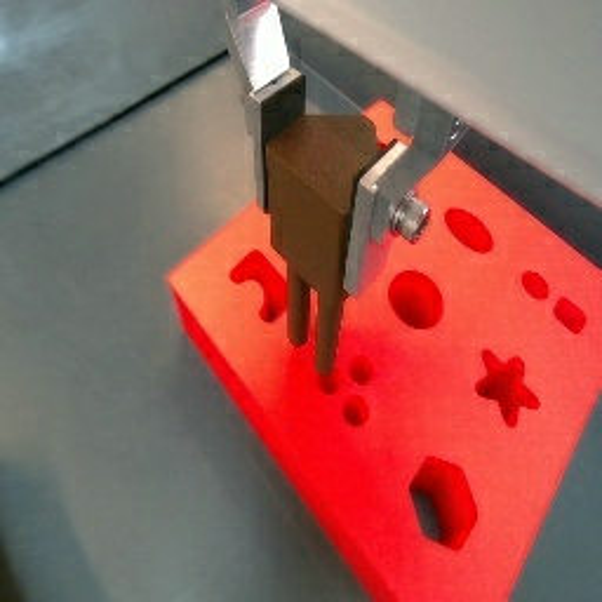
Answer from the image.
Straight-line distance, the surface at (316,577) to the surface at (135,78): thirty-nine centimetres.
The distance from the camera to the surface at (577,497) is twenty-four centimetres.
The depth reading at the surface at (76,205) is thirty-three centimetres.
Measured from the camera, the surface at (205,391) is twenty-six centimetres away.
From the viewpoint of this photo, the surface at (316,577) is twenty-two centimetres away.
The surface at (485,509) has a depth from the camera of nineteen centimetres.
